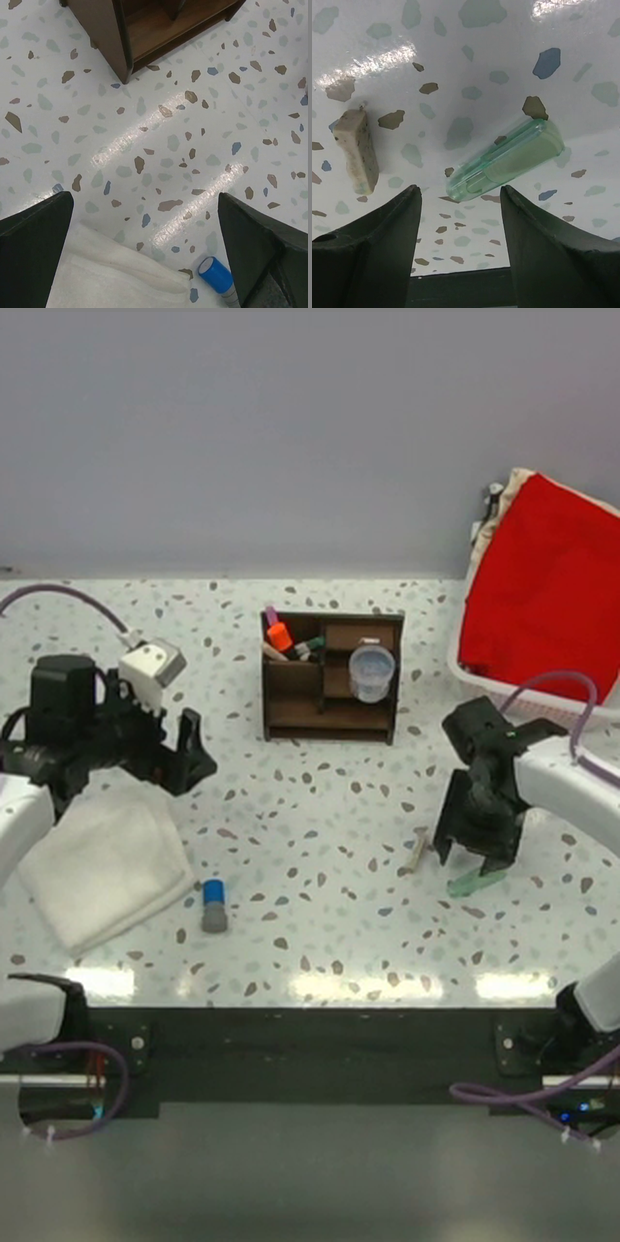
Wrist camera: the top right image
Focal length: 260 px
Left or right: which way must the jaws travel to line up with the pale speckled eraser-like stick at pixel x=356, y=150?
I'm going with left.
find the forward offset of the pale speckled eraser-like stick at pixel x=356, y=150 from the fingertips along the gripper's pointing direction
1.3cm along the approach axis.
